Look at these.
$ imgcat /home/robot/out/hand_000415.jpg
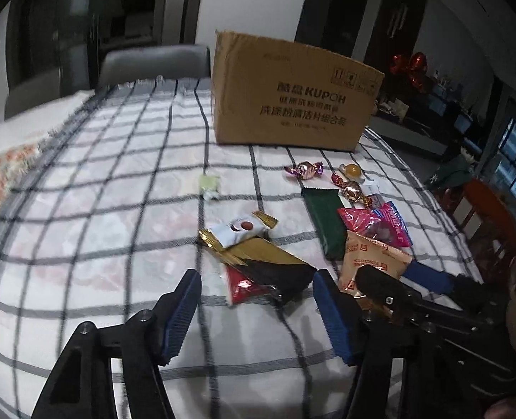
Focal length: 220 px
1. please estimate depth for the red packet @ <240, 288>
~14.8 cm
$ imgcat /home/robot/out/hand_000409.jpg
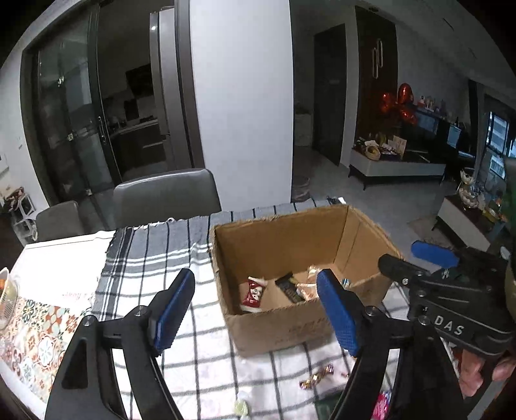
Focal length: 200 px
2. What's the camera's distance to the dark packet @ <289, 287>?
~34.8 cm
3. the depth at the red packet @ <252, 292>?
~33.4 cm
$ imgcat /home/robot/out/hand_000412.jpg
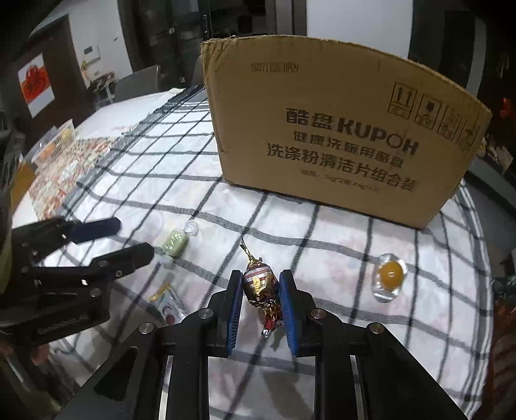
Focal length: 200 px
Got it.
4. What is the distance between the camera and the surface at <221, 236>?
~18.7 cm
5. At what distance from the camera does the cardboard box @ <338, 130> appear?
~12.6 cm
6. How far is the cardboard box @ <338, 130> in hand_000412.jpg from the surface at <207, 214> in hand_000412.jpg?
~14.8 cm
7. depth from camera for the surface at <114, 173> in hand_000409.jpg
~121.6 cm
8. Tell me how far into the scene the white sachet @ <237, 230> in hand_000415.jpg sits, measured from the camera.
~16.0 cm
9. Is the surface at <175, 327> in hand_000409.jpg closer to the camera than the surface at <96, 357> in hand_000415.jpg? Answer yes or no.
no
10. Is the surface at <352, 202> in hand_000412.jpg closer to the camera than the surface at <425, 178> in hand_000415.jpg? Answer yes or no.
yes
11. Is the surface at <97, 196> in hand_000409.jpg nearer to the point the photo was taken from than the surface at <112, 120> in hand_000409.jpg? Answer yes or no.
yes
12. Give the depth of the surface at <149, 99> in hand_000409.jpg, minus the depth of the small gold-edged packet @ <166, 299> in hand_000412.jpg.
241.0 cm
